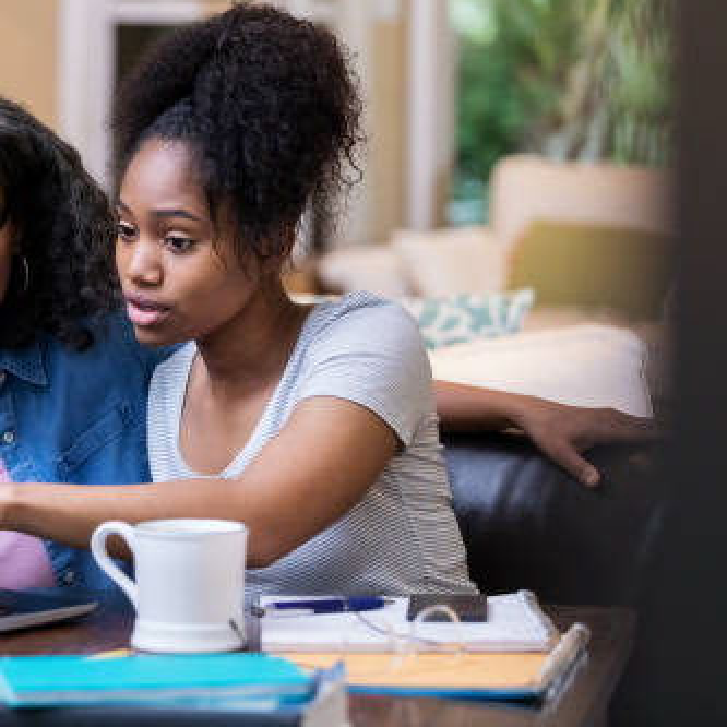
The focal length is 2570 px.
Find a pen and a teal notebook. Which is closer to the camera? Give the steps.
Pen: pixel (322, 605), depth ≈ 212.2 cm
Teal notebook: pixel (147, 677), depth ≈ 173.5 cm
Comparison: 173.5 < 212.2
Closer: teal notebook
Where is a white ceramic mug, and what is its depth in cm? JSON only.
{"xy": [182, 581], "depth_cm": 195.4}
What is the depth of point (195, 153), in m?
2.34
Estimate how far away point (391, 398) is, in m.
2.30
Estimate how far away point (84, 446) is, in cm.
257.8
